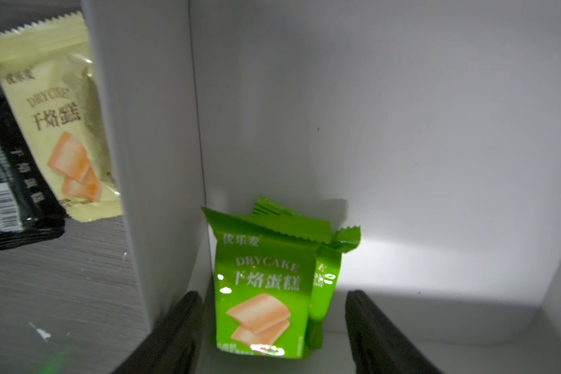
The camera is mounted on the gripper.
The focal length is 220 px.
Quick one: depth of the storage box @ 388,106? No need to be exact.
10 centimeters
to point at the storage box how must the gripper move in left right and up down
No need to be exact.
Right by 5 centimeters, up by 7 centimeters
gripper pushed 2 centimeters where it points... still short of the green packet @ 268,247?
No
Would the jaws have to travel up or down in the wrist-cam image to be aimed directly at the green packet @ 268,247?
Up
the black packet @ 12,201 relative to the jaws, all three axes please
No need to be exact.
Left by 14 centimeters, up by 3 centimeters, forward by 4 centimeters
